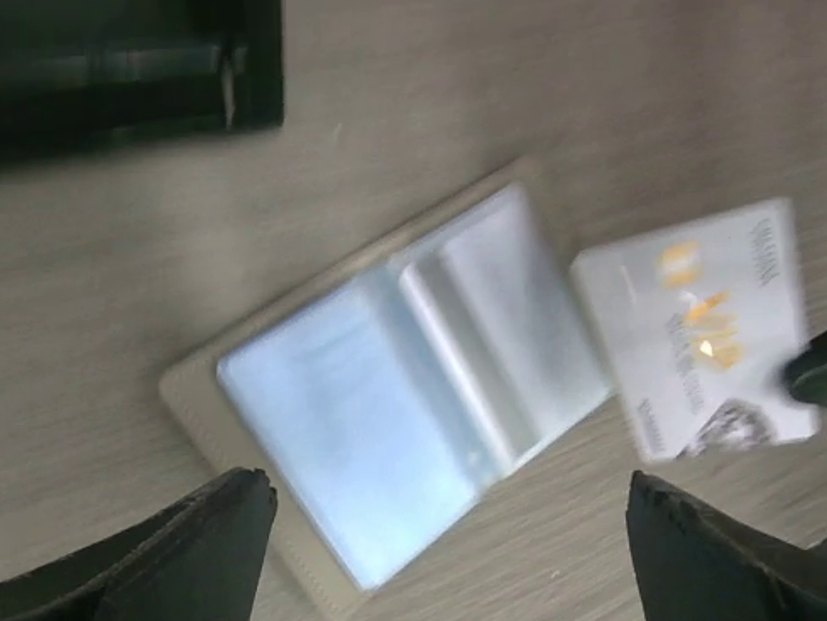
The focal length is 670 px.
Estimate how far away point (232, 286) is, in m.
0.219
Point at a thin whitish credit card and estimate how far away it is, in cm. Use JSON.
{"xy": [694, 303], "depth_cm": 18.5}
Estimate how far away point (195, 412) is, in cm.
21.9
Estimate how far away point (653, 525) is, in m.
0.128
